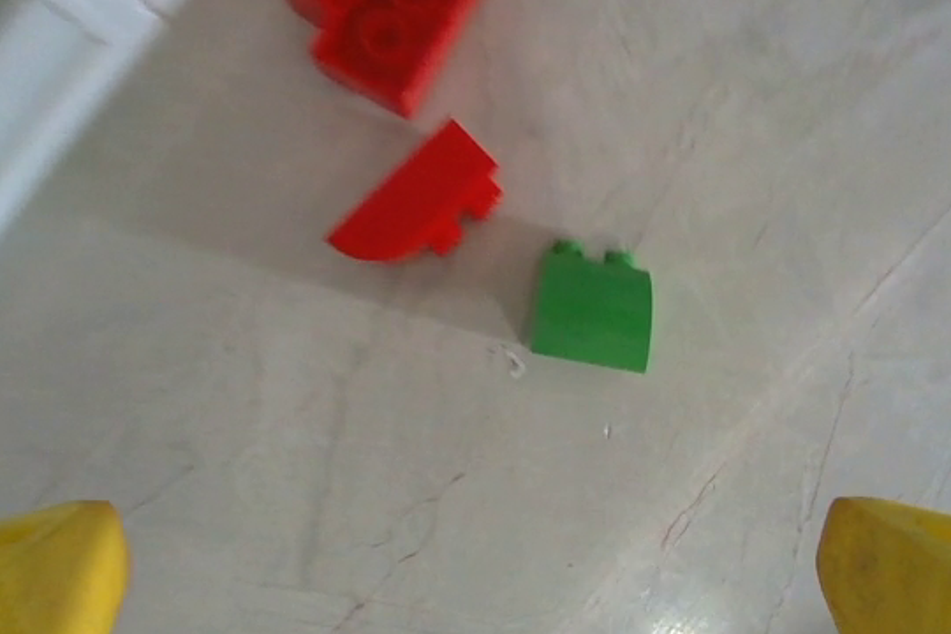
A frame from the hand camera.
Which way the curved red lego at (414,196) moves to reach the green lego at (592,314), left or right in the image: right.
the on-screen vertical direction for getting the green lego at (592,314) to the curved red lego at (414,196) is up
